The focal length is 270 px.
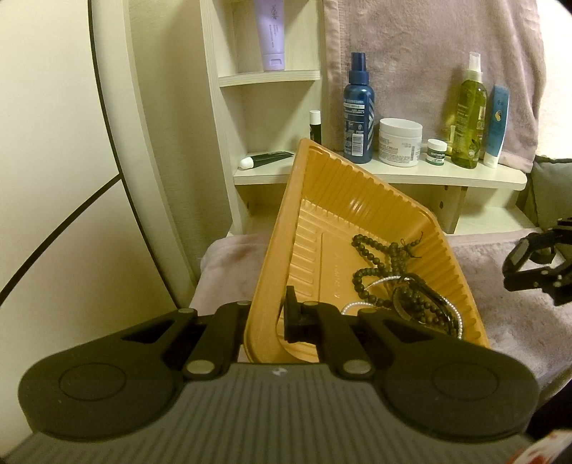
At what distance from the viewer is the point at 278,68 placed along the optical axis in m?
0.288

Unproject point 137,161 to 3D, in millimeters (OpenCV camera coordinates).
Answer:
(-242, -112, 399)

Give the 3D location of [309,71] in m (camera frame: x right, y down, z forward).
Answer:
(0.033, -0.173, 0.259)

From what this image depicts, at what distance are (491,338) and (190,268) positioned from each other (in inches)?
22.04

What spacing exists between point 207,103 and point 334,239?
0.952 ft

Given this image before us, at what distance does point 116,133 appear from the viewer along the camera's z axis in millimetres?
368

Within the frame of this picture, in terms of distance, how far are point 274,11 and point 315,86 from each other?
131 mm

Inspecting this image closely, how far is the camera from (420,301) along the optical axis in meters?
0.232

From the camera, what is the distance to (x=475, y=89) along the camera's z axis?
26.7cm

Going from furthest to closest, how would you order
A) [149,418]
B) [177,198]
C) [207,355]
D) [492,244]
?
[177,198] > [492,244] > [207,355] > [149,418]

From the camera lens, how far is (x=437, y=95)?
315 mm

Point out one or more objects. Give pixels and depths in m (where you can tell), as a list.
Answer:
- pink towel [518,321]
- ribbed orange plastic tray [357,199]: 0.321 m
- dark round-bead strand [378,260]

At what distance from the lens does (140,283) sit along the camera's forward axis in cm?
46.9

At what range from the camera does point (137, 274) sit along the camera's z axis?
460mm

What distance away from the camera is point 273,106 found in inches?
14.74

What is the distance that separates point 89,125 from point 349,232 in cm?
41.1

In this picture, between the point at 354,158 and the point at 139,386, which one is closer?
the point at 139,386

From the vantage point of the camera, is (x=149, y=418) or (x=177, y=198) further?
(x=177, y=198)
